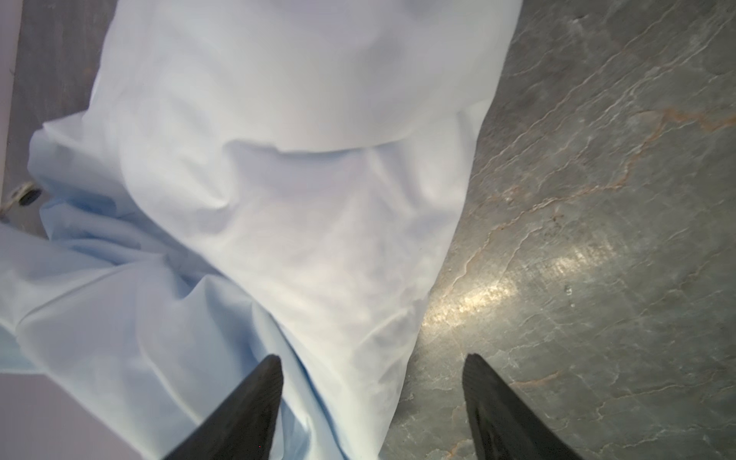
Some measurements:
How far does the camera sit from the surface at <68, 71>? 28.6 cm
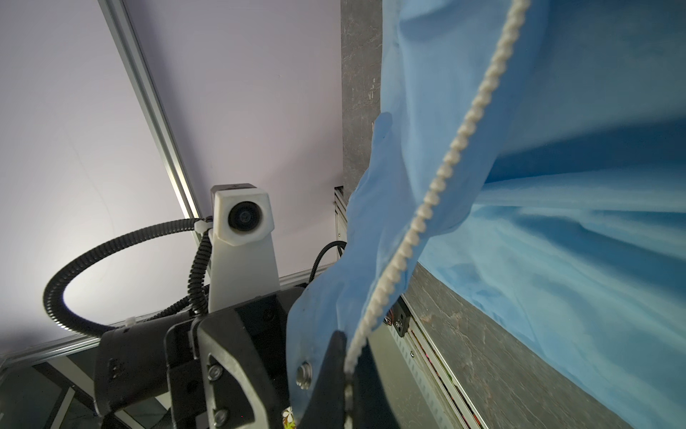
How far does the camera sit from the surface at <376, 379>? 6.7 cm
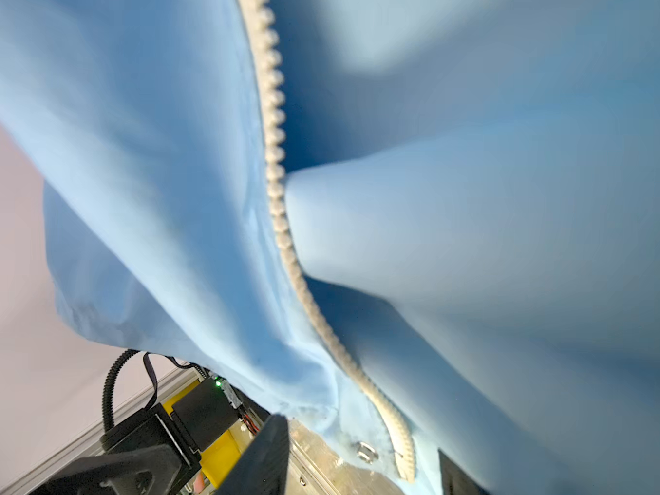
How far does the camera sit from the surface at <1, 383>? 54.1 cm
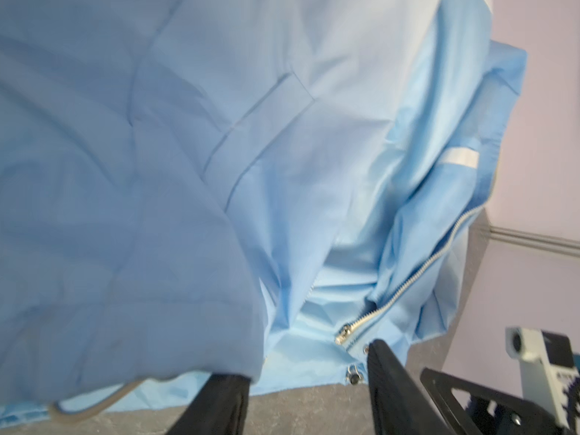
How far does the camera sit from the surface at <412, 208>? 30.5 cm
